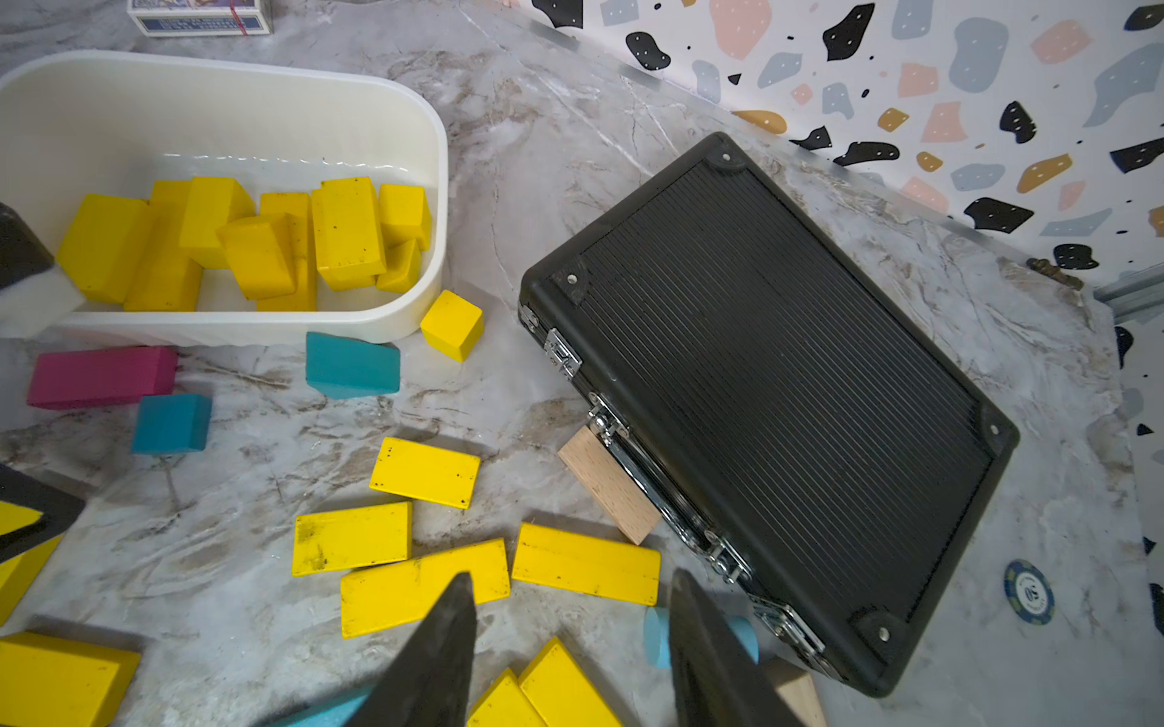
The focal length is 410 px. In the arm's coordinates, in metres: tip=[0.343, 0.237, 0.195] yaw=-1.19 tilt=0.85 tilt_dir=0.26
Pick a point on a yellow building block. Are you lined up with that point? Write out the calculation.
Yellow building block: pixel (567, 561)
Going straight down, the gripper lands at: (537, 556)
Offset right in the image ≈ 0.019 m
Offset up in the image ≈ -0.003 m
Image right, in the arm's axes = (cos(yaw), sin(yaw)) = (cos(-1.19), sin(-1.19)) = (0.372, -0.928)
Image up, in the arm's axes = (-sin(yaw), cos(yaw)) = (0.928, 0.372)
Move = offset right × image right + offset up × image up = 0.019 × (0.372, -0.928) + (-0.003) × (0.928, 0.372) = (0.004, -0.019) m
New position = tip + move = (0.343, 0.237) + (0.004, -0.019) = (0.347, 0.218) m
Distance to move = √(0.004² + (-0.019)²) = 0.019 m
Lined up (within 0.02 m)? 0.019 < 0.02, so yes
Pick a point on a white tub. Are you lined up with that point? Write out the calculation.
White tub: pixel (111, 122)
Going straight down, the gripper lands at: (537, 556)
Offset right in the image ≈ -0.285 m
Offset up in the image ≈ 0.238 m
Image right, in the arm's axes = (cos(yaw), sin(yaw)) = (cos(-1.19), sin(-1.19)) = (0.372, -0.928)
Image up, in the arm's axes = (-sin(yaw), cos(yaw)) = (0.928, 0.372)
Move = offset right × image right + offset up × image up = -0.285 × (0.372, -0.928) + 0.238 × (0.928, 0.372) = (0.115, 0.353) m
New position = tip + move = (0.343, 0.237) + (0.115, 0.353) = (0.458, 0.590) m
Distance to move = √(0.115² + 0.353²) = 0.371 m
Lined up (within 0.02 m)? 0.371 ≥ 0.02, so no
